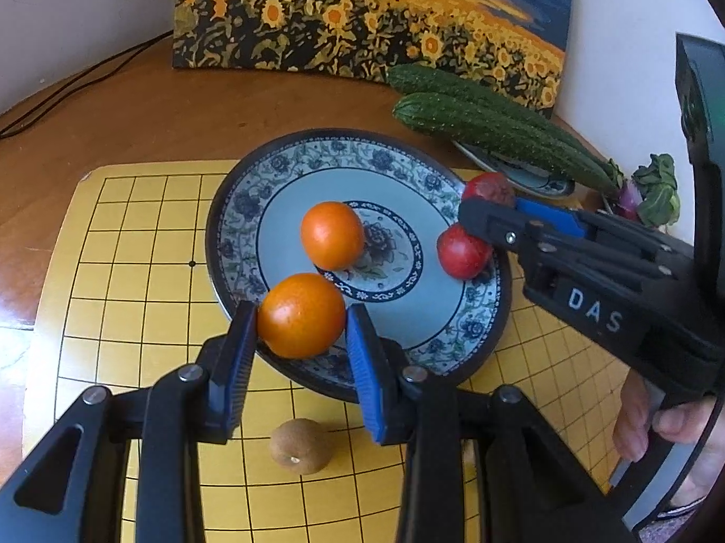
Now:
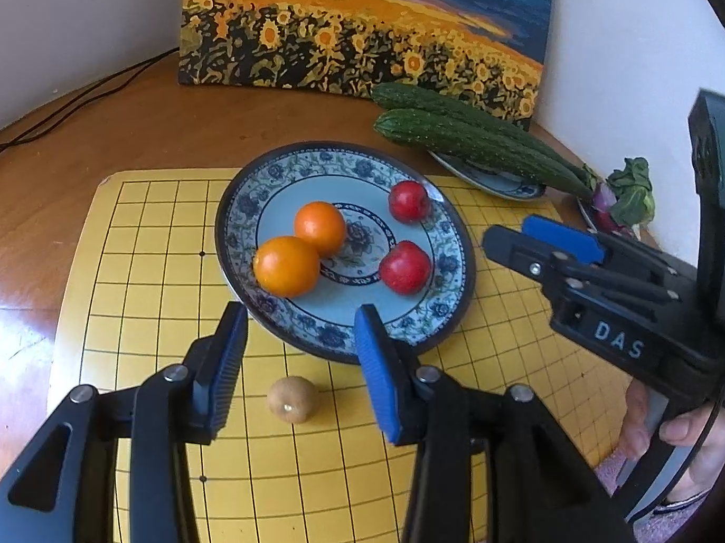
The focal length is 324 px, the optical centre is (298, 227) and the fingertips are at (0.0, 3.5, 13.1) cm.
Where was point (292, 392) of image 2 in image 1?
[300, 441]
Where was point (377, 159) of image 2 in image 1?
[397, 149]
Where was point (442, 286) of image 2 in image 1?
[475, 300]
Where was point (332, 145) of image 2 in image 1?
[345, 133]
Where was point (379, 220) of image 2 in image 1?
[402, 222]
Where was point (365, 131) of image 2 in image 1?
[381, 118]
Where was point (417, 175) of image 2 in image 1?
[442, 169]
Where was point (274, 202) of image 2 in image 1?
[278, 201]
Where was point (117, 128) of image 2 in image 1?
[104, 118]
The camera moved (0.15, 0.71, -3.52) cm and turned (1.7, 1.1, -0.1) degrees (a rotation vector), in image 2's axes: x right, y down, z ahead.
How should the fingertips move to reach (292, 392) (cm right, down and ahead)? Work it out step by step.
In image 1: (300, 441)
Lens distortion: too large to triangulate
Estimated depth ≈ 13.2 cm
Right of the camera ≈ -0.3 cm
Down from the camera ≈ 7.4 cm
Offset = (right, down, depth) − fingertips = (-0.3, 7.4, 13.2) − (0.0, 3.5, 13.1) = (-0.3, 3.9, 0.1) cm
Would the fingertips close on that exact spot? no
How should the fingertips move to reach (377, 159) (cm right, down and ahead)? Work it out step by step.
In image 1: (397, 149)
Lens distortion: too large to triangulate
Estimated depth ≈ 25.4 cm
Right of the camera ≈ 6.4 cm
Down from the camera ≈ -5.6 cm
Offset = (right, down, depth) − fingertips = (6.4, -5.6, 25.4) − (0.0, 3.5, 13.1) = (6.4, -9.1, 12.3) cm
Would the fingertips close on that exact spot? no
